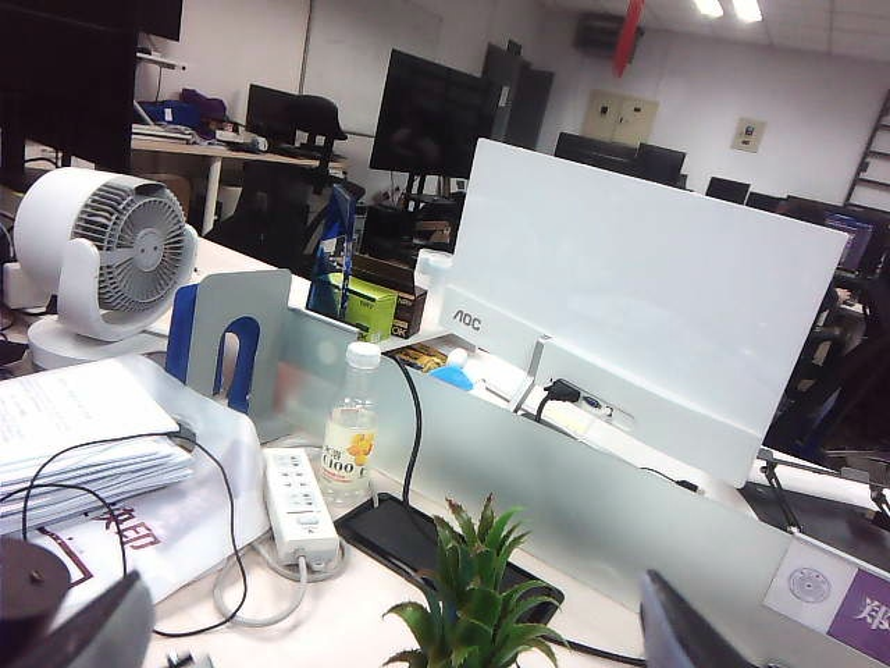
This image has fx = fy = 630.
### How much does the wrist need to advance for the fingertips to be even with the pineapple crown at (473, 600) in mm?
142

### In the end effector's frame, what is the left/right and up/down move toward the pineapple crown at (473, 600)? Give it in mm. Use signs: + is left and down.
(-16, 203)

